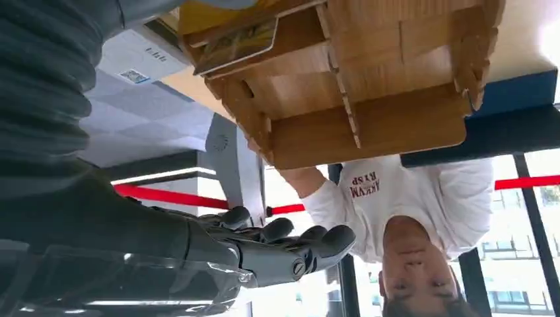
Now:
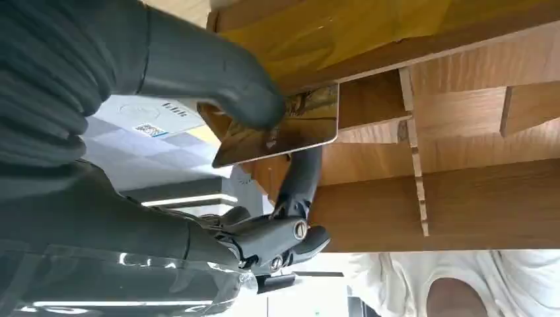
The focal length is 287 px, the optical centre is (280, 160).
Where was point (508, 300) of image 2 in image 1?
[446, 229]
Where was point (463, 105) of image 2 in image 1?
[370, 35]
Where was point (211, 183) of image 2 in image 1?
[188, 157]
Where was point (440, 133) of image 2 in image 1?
[360, 62]
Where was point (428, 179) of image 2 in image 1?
[360, 106]
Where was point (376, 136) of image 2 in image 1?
[313, 65]
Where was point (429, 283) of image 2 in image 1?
[385, 221]
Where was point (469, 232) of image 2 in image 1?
[387, 141]
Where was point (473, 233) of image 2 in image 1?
[391, 141]
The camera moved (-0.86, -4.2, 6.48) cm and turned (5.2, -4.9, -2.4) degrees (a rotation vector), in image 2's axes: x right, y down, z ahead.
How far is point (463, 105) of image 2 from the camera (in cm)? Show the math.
Match in image 1: (370, 35)
Lens distortion: small
Corrected for the turn = (370, 35) rotated by (-5.2, 4.9, 2.4) degrees = (399, 66)
Parallax in x = 399 - 463 = -64 px
Pixels from centre = 399 - 280 = 119 px
Depth = (focal length * move right - pixels from centre * move ahead) / parallax = (287 * (-0.86) - 119 * 6.48) / (-64) = (-246.82 - 771.12) / (-64) = -1017.94 / (-64) = 15.9 cm
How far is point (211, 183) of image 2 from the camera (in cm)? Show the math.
Match in image 1: (188, 157)
Lens distortion: small
Corrected for the turn = (188, 157) rotated by (-5.2, 4.9, 2.4) degrees = (214, 180)
Parallax in x = 214 - 211 = 3 px, too small to triangulate
Depth by eye ≈ 339.3 cm
